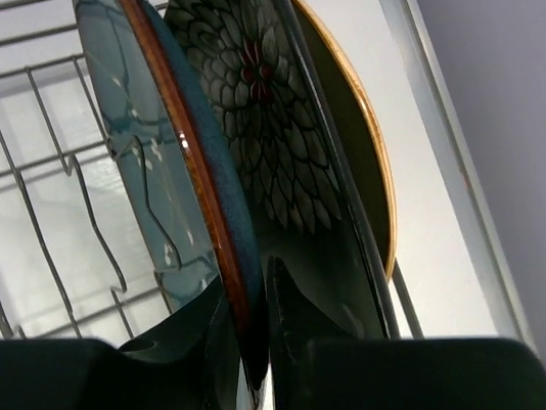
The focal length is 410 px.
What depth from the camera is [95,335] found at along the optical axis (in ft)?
0.927

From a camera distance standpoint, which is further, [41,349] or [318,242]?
[318,242]

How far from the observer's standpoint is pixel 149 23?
0.099m

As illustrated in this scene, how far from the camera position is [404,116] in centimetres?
35.8

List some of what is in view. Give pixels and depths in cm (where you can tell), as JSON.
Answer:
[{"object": "round teal plate", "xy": [161, 171]}, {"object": "square plate", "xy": [257, 120], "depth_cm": 17.9}]

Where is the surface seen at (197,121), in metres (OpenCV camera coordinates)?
(-0.018, -0.020, 0.097)

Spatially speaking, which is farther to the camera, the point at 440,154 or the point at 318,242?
the point at 440,154

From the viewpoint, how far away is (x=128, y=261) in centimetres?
29.2

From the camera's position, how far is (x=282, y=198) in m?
0.182

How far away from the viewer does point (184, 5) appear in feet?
0.587

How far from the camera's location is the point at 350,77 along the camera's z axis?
124mm

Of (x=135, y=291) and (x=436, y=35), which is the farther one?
(x=436, y=35)

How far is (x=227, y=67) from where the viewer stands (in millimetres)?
186

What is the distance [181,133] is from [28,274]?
0.788 ft

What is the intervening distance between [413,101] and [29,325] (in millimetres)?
351

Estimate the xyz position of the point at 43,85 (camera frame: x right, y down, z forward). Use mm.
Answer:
(-162, -84, 283)

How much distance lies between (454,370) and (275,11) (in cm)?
11.4

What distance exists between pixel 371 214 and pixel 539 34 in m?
0.274
